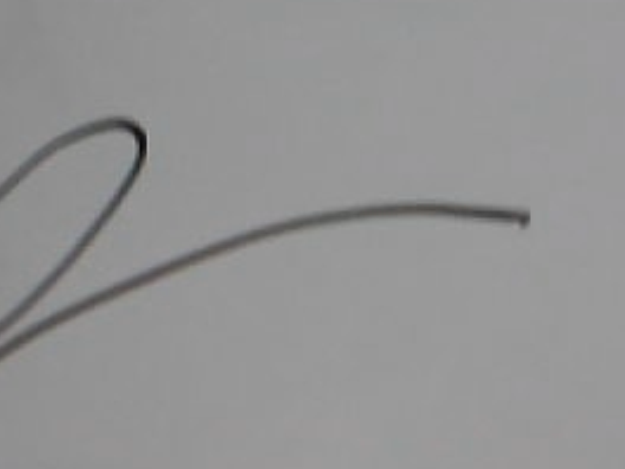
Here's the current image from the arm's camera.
From where this photo was taken, how far away is the point at <294, 86>?
350 millimetres
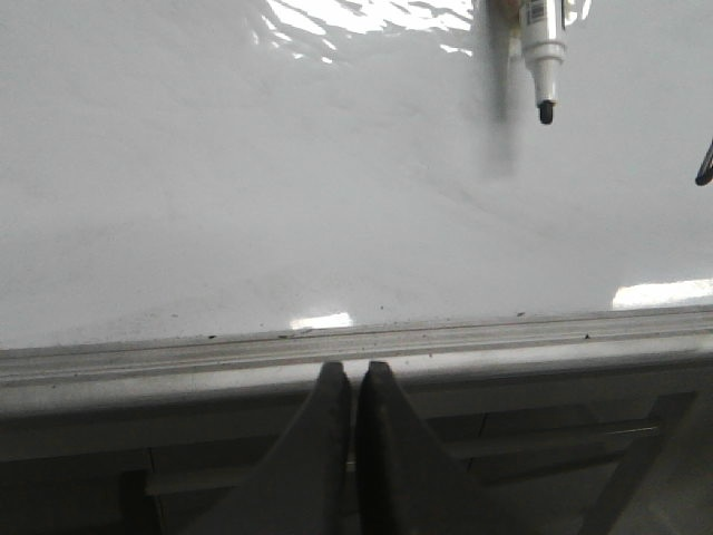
From where this photo was taken, how far away is the point at <60, 255>?
174 millimetres
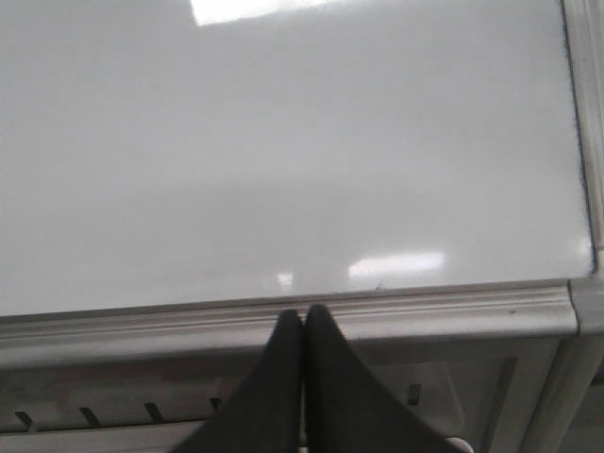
From where this photo was taken, how far away is the point at <7, 125>?
187 millimetres
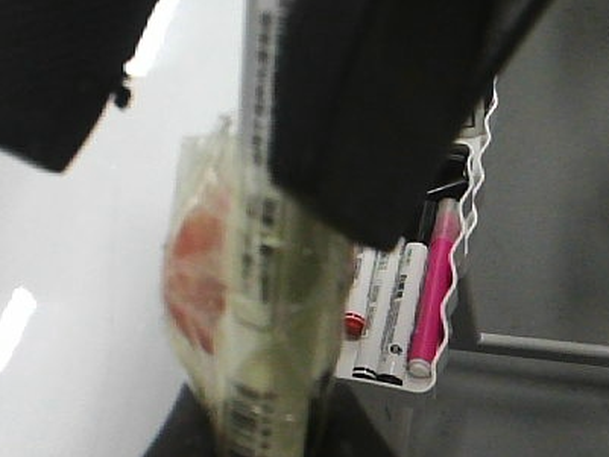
From where this photo was taken, how far away is the point at <196, 267>?
98 millimetres
